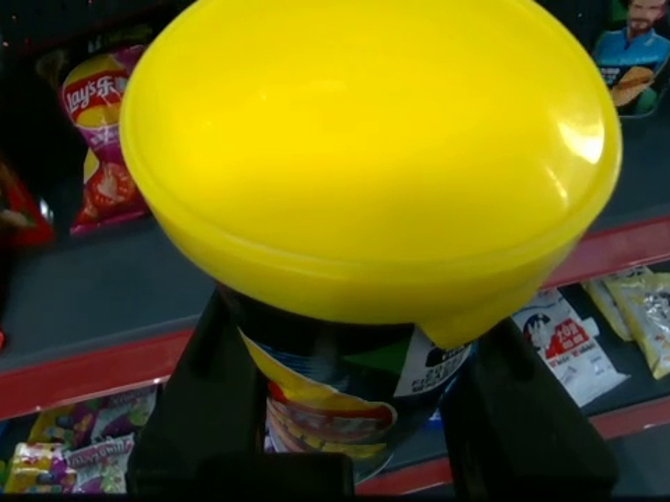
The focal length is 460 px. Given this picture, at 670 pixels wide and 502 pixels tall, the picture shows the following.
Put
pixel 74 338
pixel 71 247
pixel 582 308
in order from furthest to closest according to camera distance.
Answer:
pixel 582 308 → pixel 71 247 → pixel 74 338

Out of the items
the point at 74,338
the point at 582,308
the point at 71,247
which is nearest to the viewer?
the point at 74,338

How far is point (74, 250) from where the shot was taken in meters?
0.447

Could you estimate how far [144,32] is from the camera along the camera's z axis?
1.478ft

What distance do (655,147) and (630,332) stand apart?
44.0cm

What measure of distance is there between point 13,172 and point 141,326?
276 mm

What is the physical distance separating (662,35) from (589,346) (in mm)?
483

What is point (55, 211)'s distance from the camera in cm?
49.4

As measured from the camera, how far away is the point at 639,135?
466mm

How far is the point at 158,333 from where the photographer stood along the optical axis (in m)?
0.347

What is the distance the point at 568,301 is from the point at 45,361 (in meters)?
0.788

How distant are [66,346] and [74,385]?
3.2cm

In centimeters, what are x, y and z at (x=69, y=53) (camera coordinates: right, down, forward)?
(-27.1, -20.2, 44.7)

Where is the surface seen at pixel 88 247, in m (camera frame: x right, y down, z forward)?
(-0.251, -0.004, 0.447)

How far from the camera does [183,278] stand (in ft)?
1.291

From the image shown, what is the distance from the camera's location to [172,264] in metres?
0.410

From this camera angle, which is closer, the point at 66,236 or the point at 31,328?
the point at 31,328

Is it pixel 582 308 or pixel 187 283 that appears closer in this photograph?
pixel 187 283

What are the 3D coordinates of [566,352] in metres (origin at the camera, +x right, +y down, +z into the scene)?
(0.366, 0.161, 0.727)

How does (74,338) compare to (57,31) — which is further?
(57,31)

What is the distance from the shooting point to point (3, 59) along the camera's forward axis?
1.543 feet

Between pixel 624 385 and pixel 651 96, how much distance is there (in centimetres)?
46.6

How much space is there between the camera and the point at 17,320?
38.0 centimetres
